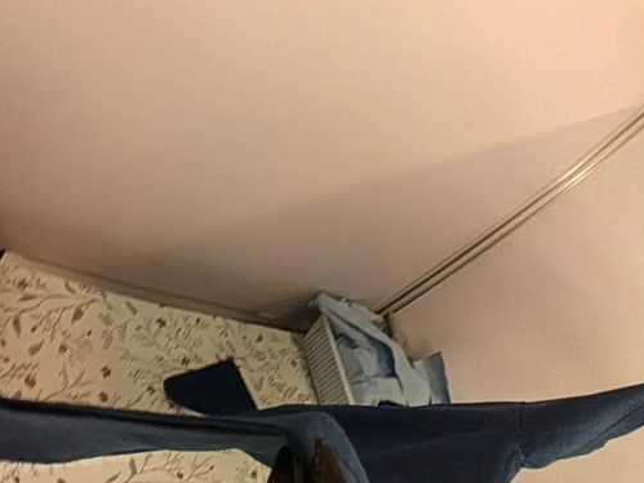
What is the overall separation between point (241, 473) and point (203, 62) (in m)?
0.584

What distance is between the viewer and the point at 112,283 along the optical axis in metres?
0.653

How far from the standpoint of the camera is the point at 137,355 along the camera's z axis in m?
0.611

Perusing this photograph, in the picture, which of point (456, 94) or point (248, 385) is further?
point (248, 385)

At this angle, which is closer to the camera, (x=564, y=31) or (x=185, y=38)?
(x=185, y=38)

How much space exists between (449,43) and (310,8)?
192 mm

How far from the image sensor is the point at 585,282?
2.533 feet

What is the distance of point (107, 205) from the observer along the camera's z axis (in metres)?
0.547

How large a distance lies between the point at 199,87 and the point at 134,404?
0.437 m

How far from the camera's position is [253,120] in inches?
20.39

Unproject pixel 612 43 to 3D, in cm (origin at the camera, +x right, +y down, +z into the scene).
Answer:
(47.6, -32.0, 56.1)

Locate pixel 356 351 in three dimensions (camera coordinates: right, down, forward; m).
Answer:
(0.066, 0.207, 0.808)

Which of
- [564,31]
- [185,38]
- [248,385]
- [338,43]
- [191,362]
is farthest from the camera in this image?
[248,385]

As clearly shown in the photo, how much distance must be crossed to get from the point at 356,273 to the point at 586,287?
47.5 cm

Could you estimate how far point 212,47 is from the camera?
423 mm

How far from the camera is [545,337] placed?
79.8 centimetres

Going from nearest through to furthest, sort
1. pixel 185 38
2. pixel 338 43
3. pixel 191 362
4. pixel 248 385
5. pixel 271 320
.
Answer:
pixel 185 38, pixel 338 43, pixel 191 362, pixel 248 385, pixel 271 320

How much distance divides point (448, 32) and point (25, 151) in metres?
0.534

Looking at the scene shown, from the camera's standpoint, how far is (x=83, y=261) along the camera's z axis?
2.014 feet

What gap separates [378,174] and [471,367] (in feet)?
1.612

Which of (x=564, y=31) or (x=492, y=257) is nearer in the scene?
(x=564, y=31)

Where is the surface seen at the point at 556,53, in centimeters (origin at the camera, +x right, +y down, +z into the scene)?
(35.5, -28.0, 55.7)

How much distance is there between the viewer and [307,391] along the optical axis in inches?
33.33
